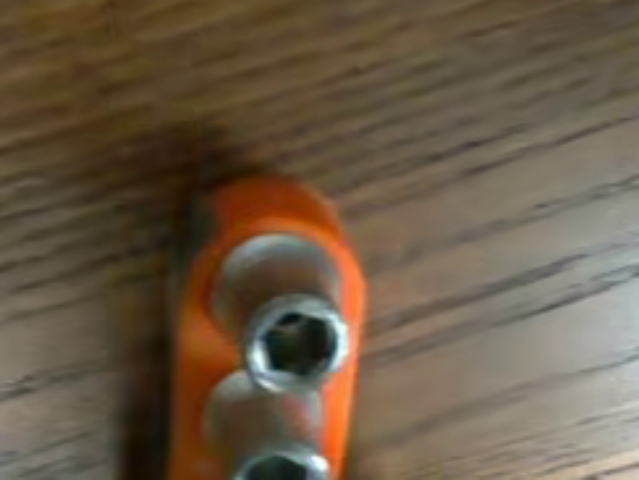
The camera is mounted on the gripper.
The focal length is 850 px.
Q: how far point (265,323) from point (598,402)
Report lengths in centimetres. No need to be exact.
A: 5 centimeters
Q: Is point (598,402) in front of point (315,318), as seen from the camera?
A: No
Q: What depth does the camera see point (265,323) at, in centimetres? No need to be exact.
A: 7 centimeters
